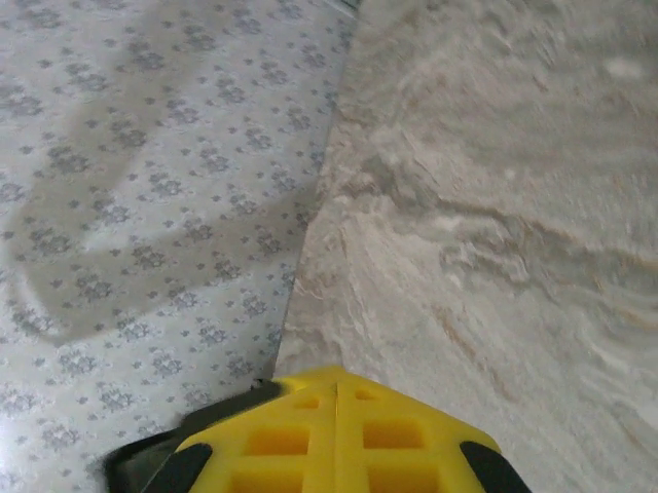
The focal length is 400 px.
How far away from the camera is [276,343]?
0.767m

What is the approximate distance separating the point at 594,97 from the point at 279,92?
0.504m

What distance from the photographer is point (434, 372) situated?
1.351 ft

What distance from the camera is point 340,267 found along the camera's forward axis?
0.583 meters

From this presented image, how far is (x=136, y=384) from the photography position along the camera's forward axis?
2.103ft

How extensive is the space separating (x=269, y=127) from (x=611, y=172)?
530 mm

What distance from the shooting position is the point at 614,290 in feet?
0.956

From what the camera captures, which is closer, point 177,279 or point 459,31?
point 459,31

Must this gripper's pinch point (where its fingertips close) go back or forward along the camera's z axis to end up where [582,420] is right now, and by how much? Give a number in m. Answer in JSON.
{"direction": "forward", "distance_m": 0.200}

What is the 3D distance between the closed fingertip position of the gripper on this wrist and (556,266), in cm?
30.0

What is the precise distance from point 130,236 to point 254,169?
22.7 centimetres

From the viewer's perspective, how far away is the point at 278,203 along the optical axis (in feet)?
2.389

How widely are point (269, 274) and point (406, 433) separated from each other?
68.0 centimetres

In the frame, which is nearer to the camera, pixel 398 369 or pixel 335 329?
pixel 398 369

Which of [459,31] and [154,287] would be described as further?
[154,287]

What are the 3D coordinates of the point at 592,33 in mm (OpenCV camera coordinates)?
(223, -182, 338)

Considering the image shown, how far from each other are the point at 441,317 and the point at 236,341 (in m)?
0.429

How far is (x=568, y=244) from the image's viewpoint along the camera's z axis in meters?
0.324

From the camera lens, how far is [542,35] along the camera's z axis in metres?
0.378

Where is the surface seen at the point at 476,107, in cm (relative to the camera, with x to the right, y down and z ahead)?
(15.7, -15.0, 42.8)

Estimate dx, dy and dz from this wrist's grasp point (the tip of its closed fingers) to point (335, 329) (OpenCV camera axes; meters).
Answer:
(0.006, 0.080, 0.472)

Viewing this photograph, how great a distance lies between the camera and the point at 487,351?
36.7 centimetres

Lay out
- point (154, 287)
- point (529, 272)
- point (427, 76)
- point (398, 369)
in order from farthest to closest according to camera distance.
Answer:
point (154, 287)
point (427, 76)
point (398, 369)
point (529, 272)

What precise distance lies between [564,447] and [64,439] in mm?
664

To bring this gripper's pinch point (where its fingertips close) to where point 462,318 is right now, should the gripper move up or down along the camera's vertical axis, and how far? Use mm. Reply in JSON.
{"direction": "down", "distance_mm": 36}

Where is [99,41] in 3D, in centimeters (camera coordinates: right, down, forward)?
(-32.2, -28.6, 55.3)

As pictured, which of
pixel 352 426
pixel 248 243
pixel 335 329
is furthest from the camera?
pixel 248 243
